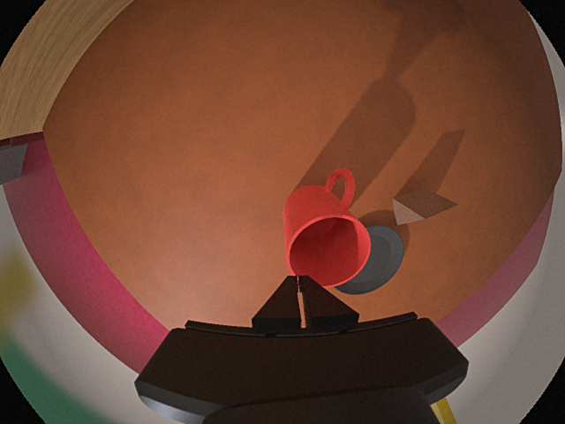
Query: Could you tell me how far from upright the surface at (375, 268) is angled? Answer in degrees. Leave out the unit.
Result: 90
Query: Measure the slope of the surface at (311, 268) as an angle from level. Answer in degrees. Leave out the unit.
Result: 90
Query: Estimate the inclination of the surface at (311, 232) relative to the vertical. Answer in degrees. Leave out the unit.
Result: 88
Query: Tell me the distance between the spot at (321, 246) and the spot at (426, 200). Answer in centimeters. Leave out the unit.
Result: 17.5
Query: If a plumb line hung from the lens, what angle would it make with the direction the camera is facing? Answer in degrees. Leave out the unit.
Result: 21
